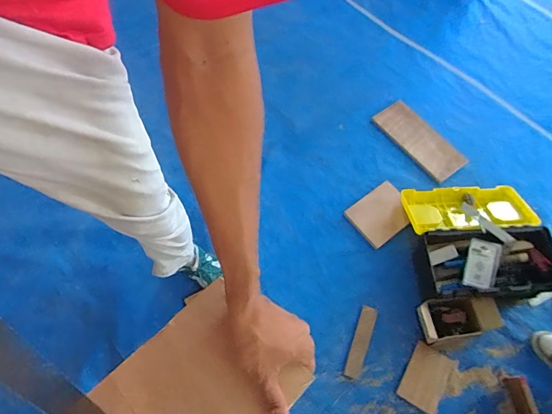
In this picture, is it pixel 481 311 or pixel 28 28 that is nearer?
pixel 28 28

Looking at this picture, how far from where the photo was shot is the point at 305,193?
4.564 ft

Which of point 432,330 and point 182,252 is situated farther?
point 432,330

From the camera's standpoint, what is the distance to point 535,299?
4.054 ft

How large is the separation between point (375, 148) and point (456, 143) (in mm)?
408

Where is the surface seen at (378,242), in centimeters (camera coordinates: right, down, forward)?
(35.4, 12.2, 125.6)

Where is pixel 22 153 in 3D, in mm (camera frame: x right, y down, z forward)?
(-279, -59, 419)

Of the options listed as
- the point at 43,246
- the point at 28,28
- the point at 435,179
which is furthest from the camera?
the point at 435,179

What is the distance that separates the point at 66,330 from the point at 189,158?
105.6 cm

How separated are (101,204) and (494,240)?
45.07 inches

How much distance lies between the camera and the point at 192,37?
0.28m

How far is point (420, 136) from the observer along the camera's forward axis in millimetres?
1486

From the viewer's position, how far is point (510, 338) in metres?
1.19

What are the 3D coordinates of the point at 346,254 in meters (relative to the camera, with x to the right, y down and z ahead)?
(0.244, 0.164, 1.259)

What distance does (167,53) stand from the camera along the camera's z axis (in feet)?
0.98

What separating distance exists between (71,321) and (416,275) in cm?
108.7

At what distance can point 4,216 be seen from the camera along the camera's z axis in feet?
4.18

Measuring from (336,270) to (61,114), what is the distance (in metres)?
0.98

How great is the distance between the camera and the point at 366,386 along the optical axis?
1.09m

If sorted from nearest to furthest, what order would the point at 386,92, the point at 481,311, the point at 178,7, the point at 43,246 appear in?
the point at 178,7, the point at 481,311, the point at 43,246, the point at 386,92

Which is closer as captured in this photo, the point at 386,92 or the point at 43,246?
the point at 43,246

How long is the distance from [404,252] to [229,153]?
3.367 feet

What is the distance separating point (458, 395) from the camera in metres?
1.09
